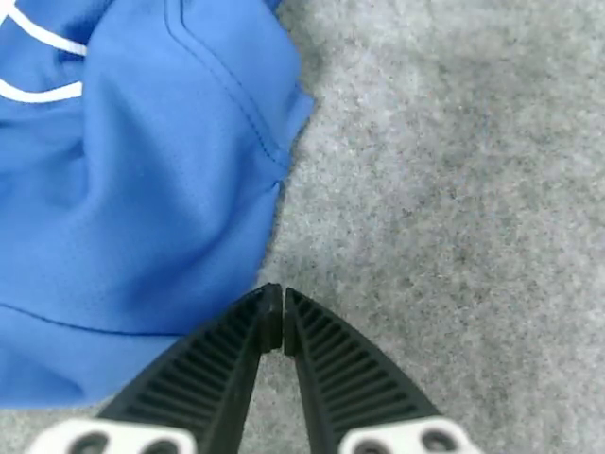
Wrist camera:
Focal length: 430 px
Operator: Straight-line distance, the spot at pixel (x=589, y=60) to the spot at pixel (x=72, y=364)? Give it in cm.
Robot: Looks like 18.5 centimetres.
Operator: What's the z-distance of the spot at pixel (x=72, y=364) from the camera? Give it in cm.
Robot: Around 10.3 centimetres.
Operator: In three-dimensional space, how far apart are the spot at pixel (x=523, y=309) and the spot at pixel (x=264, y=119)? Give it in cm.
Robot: They're about 10.3 centimetres apart.
